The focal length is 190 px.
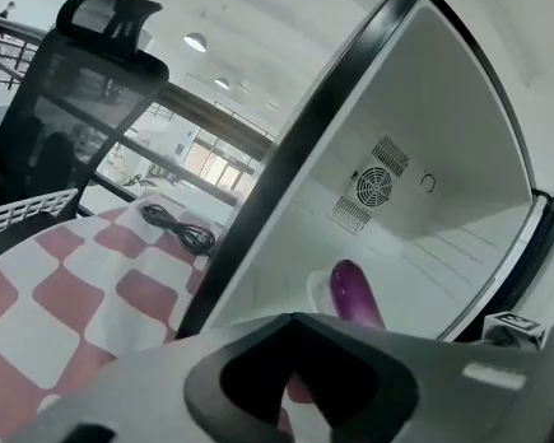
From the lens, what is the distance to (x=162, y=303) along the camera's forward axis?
0.821ft

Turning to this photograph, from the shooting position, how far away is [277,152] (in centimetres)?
13.6

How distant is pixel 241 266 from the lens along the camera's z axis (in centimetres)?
16.5

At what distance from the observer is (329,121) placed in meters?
0.130

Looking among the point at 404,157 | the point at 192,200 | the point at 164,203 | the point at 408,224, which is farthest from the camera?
the point at 192,200

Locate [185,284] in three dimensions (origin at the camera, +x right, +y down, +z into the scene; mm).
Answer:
(-160, 109, 310)

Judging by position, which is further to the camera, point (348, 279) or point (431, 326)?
point (431, 326)

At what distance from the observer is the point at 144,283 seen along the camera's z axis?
10.17 inches

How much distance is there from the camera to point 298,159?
0.138 metres

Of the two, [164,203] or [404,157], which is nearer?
[404,157]

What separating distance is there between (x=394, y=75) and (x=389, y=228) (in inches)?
12.51

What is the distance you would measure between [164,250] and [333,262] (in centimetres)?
36.0

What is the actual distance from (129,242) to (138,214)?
0.105m

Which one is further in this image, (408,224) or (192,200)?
(192,200)

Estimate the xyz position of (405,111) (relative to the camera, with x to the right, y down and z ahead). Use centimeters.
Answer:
(22.1, -19.3, 26.9)

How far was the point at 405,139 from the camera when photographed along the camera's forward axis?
33.6 cm

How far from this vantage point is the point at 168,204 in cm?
49.9

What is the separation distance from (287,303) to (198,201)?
1.525 ft

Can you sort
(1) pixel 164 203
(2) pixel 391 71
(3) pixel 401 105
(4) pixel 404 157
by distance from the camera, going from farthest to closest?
(1) pixel 164 203
(4) pixel 404 157
(3) pixel 401 105
(2) pixel 391 71

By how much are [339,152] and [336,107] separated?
0.234 meters

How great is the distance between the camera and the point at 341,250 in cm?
41.8

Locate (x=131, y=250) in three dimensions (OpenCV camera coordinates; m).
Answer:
(-0.251, 0.049, 0.289)

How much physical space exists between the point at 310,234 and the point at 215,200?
43.6 centimetres
